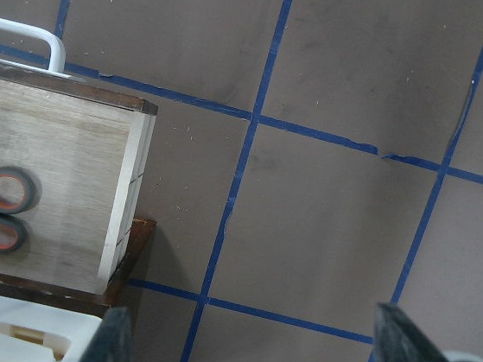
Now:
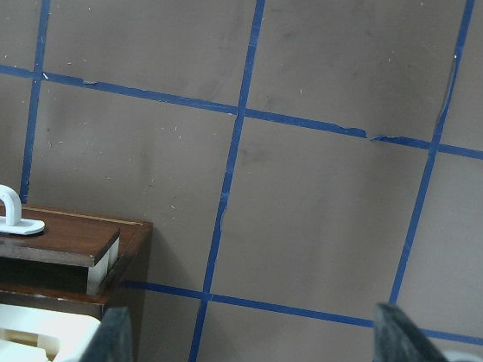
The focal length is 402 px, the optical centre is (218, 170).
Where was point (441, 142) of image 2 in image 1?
[451, 165]
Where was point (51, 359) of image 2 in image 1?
[58, 360]
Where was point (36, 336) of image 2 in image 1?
[43, 334]
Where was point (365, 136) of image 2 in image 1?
[376, 152]
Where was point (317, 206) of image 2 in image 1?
[322, 219]
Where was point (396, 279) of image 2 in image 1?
[393, 297]
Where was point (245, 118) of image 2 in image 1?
[259, 125]
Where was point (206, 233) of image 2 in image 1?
[209, 236]
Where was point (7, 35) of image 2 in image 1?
[25, 20]
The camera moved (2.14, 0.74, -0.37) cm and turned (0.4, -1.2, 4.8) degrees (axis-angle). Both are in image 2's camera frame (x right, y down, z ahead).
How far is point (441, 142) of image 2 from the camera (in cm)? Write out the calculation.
Match in image 1: (451, 165)
Lens distortion: small
Without the rotation = (451, 165) rotated by (-0.4, 1.2, -4.8) degrees = (461, 148)
Parallax in x = 461 − 441 = 20 px
Pixels from centre = 461 − 218 = 243 px
Depth = (focal length × move right − pixels from centre × move ahead) ÷ parallax = (402 × 2.14 − 243 × (-0.37)) ÷ 20 = (860.28 − (-89.91)) ÷ 20 = 950.19 ÷ 20 = 47.5 cm
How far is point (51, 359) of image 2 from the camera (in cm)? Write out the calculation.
Match in image 1: (58, 360)
Lens distortion: small
Without the rotation = (58, 360) rotated by (-0.4, 1.2, -4.8) degrees = (84, 374)
Parallax in x = 84 − 51 = 33 px
Pixels from centre = 84 − 218 = -134 px
Depth = (focal length × move right − pixels from centre × move ahead) ÷ parallax = (402 × 2.14 − (-134) × (-0.37)) ÷ 33 = (860.28 − 49.58) ÷ 33 = 810.7 ÷ 33 = 24.6 cm
